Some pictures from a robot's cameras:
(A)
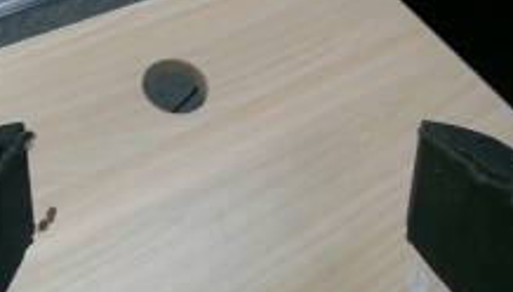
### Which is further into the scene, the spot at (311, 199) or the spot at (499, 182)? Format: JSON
{"result": "spot at (311, 199)"}

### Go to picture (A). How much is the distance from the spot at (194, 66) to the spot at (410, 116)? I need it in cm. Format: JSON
{"result_cm": 17.7}

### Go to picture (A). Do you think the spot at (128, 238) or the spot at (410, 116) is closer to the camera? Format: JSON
{"result": "spot at (128, 238)"}

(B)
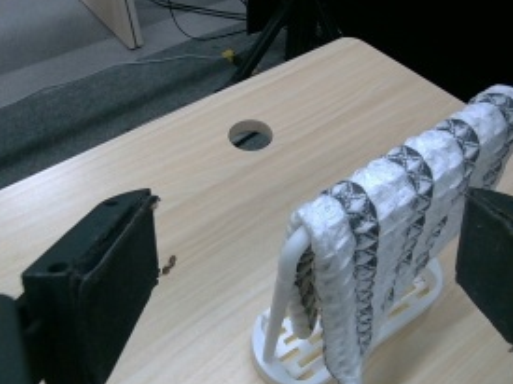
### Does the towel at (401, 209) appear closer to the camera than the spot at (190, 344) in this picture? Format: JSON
{"result": true}

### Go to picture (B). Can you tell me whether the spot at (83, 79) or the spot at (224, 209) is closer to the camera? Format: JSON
{"result": "spot at (224, 209)"}

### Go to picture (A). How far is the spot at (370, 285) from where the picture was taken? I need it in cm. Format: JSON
{"result_cm": 34.6}

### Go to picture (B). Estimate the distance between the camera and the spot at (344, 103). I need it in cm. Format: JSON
{"result_cm": 48.8}

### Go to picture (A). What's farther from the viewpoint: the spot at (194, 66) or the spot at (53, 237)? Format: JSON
{"result": "spot at (194, 66)"}

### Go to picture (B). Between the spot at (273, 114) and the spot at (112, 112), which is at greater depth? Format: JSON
{"result": "spot at (112, 112)"}

